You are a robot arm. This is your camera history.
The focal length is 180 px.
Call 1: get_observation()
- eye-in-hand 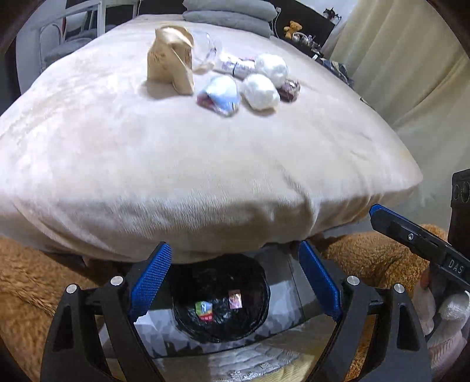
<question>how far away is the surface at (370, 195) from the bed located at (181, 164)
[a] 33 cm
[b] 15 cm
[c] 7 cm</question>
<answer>a</answer>
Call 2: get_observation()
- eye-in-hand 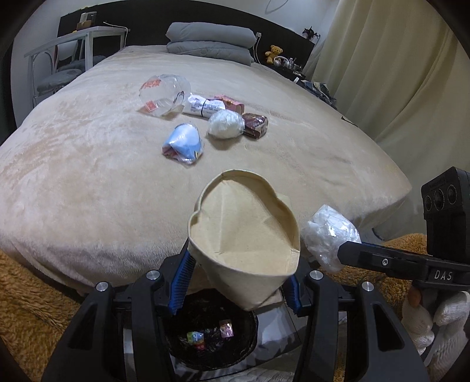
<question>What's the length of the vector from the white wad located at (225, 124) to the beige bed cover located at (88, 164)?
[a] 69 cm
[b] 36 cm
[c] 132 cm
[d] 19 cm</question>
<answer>d</answer>
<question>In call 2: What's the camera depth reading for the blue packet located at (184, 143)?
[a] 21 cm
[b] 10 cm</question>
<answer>a</answer>
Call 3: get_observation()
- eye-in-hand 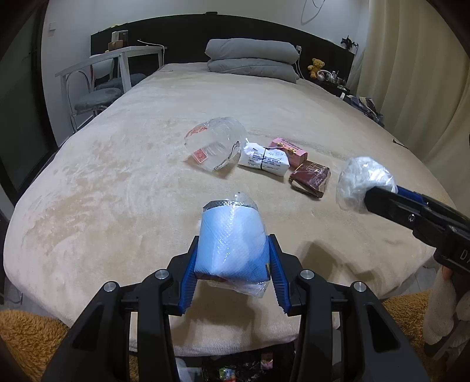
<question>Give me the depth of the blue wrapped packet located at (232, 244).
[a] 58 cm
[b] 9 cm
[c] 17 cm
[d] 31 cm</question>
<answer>b</answer>
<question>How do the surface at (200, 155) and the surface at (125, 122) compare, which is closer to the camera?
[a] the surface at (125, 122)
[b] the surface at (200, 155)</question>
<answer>b</answer>
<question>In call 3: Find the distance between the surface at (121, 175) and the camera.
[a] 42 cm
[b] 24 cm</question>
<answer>b</answer>
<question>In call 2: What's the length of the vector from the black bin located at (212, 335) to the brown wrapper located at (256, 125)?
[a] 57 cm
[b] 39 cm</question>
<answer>a</answer>
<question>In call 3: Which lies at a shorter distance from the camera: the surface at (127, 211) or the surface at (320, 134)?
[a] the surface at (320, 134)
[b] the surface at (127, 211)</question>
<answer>b</answer>
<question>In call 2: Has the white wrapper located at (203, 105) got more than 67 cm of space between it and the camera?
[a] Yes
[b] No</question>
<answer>b</answer>
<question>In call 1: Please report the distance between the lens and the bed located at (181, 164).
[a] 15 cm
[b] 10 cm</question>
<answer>a</answer>
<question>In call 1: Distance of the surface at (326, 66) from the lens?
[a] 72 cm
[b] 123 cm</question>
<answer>b</answer>
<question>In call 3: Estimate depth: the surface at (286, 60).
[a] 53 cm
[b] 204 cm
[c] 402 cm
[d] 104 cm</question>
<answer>d</answer>
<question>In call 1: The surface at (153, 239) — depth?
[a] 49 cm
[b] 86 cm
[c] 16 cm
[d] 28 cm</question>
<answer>c</answer>
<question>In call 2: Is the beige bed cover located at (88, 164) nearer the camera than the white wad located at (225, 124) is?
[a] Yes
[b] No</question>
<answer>a</answer>
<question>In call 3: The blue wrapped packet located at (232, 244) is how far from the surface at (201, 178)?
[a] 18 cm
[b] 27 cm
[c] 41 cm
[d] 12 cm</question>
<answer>a</answer>
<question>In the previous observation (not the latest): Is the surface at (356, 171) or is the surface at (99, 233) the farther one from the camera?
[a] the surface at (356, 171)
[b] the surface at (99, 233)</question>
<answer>a</answer>
